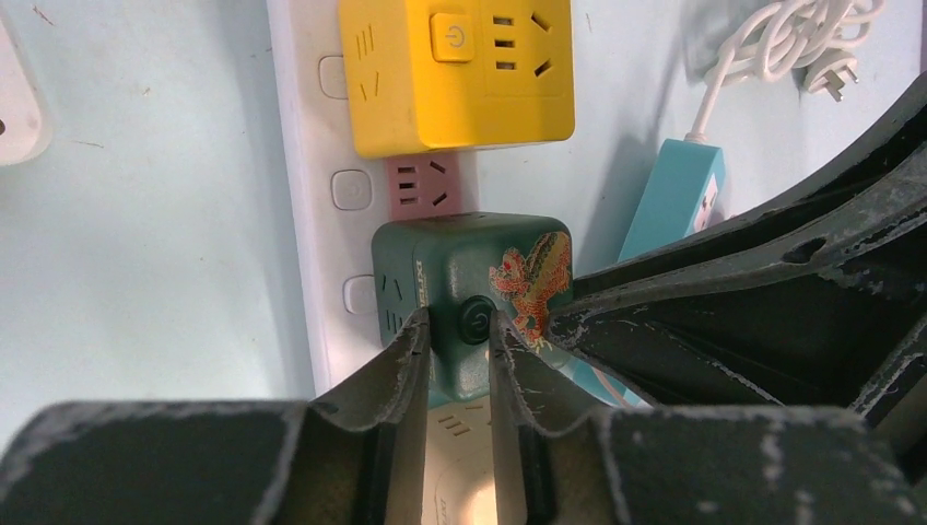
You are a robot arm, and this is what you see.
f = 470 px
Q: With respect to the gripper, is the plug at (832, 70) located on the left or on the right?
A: Right, I think.
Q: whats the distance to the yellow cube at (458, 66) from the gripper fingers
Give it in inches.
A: I estimate 3.0 inches.
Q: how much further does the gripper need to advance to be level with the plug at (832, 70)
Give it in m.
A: Still 0.271 meters.
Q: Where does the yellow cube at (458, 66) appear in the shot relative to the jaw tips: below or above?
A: In the shot, the yellow cube at (458, 66) is above the jaw tips.
